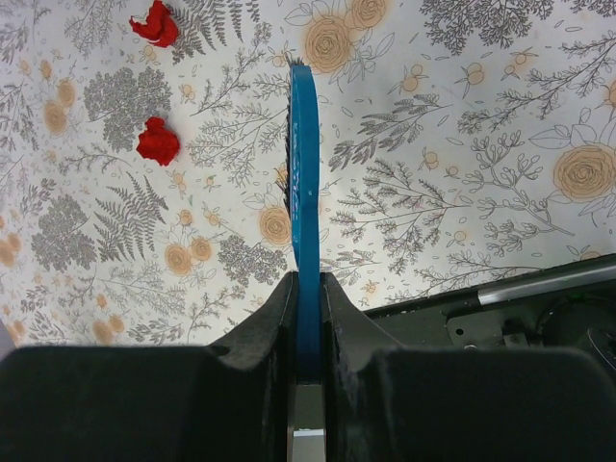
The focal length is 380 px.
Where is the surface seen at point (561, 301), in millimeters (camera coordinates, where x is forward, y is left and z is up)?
(290, -194, -52)

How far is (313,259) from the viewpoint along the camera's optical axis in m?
0.14

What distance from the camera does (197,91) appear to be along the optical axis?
1.225 feet

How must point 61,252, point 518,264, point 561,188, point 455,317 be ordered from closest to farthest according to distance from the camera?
point 561,188 < point 518,264 < point 455,317 < point 61,252

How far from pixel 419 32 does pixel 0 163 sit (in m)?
0.59

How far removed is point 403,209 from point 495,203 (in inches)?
2.83

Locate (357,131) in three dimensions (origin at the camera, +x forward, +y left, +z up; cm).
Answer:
(32.3, -3.9, 8.9)

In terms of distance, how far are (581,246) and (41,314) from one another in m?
0.73

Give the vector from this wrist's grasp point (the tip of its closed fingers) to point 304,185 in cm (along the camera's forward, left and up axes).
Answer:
(0.5, 0.1, 4.0)

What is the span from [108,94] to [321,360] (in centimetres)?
43.0

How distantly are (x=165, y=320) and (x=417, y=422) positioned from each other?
0.51 metres

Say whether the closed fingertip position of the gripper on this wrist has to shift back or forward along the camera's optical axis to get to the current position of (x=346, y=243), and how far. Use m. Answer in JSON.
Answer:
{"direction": "forward", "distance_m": 0.207}

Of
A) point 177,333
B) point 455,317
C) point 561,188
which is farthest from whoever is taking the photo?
point 177,333

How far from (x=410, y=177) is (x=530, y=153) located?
9.0cm

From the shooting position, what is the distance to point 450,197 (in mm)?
308

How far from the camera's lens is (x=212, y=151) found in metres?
0.39

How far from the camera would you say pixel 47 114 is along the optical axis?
0.47 m

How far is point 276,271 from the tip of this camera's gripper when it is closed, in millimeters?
252

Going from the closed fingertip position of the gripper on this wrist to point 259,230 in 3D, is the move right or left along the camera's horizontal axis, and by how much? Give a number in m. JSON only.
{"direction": "left", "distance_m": 0.052}

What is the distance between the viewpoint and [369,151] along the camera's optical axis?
324 millimetres

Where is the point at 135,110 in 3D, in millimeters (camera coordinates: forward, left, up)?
(411, 194, 137)

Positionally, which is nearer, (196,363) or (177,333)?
(196,363)

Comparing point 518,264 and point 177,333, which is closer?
point 518,264

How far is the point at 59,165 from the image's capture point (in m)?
0.49

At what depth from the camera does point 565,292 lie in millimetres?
292

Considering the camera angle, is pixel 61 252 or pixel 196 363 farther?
pixel 61 252

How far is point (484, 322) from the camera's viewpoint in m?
0.32
